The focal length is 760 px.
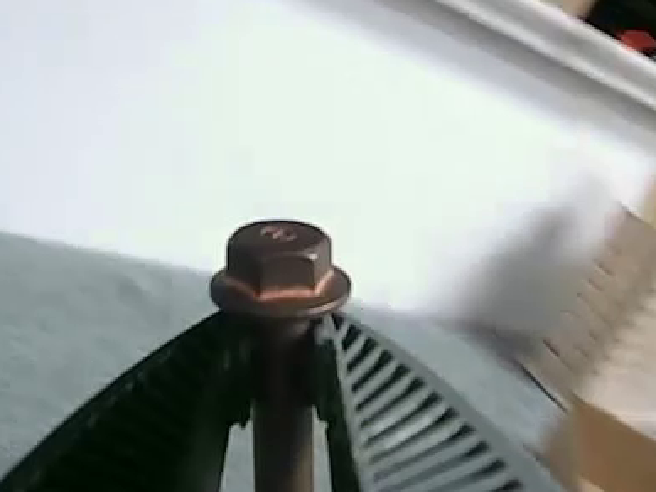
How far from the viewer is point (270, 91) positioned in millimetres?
488

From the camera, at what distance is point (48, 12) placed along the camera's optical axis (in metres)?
0.41

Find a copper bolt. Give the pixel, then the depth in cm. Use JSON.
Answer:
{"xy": [285, 438], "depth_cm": 12.5}

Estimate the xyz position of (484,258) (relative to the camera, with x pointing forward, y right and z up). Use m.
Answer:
(0.642, 0.131, -0.010)

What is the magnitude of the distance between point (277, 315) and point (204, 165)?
39.4cm

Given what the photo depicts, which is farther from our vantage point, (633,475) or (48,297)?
(633,475)

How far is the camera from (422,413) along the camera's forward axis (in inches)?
3.93

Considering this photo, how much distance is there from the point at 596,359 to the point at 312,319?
0.52 meters

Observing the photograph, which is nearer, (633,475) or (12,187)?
(12,187)

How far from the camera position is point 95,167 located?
46.5 cm

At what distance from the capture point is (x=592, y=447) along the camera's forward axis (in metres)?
0.51

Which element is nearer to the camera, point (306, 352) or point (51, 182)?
point (306, 352)

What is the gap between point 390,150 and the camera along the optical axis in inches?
21.60

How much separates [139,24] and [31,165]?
107 mm

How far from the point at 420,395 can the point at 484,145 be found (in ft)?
1.63

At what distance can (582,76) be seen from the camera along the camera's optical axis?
0.58 meters

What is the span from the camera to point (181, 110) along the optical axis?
47.0cm

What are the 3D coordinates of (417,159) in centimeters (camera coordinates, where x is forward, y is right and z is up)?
(56.2, 6.6, 6.4)
